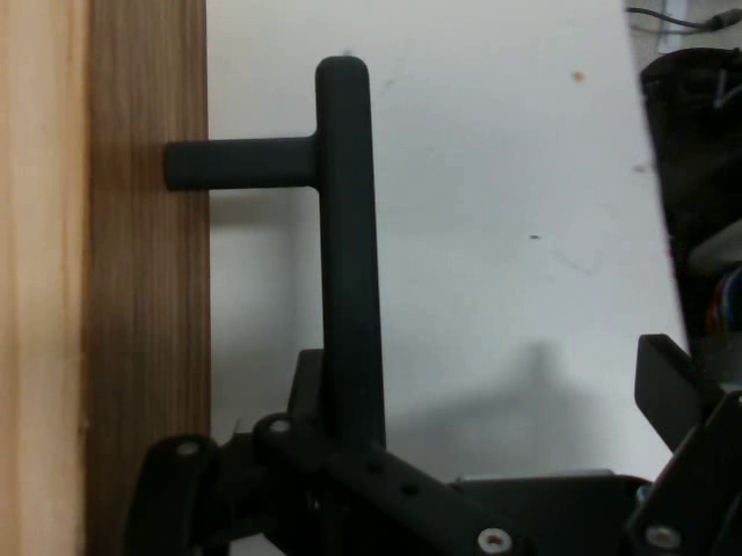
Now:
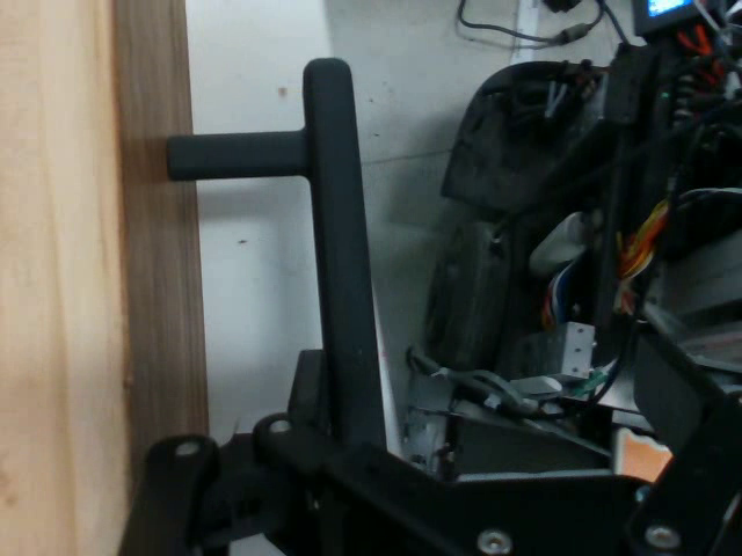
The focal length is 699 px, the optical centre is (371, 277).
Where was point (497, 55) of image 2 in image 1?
[644, 40]
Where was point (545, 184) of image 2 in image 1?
[712, 178]
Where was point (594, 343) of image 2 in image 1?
out of view
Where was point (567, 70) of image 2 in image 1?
[737, 58]
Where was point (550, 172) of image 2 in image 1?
[716, 165]
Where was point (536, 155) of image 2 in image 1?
[699, 147]
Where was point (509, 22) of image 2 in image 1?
[657, 5]
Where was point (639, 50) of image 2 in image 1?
out of view
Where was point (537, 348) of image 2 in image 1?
[709, 352]
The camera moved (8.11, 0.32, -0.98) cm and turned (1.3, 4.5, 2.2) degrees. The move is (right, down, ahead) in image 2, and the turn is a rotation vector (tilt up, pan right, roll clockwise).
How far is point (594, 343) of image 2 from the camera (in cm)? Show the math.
Match in image 1: out of view, so can't triangulate
Depth ~ 49.5 cm
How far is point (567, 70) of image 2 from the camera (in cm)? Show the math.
Match in image 1: (737, 58)
Lens distortion: small
With the camera's turn undone = (737, 58) rotated by (-1.3, -4.5, -2.2) degrees = (660, 71)
Disparity in x = 660 - 567 = 93 px
Pixels from centre = 660 - 371 = 289 px
Depth = (focal length * move right - pixels from centre * move ahead) / disparity = (699 * 8.11 - 289 * (-0.98)) / 93 = (5668.89 - (-283.22)) / 93 = 5952.11 / 93 = 64.0 cm
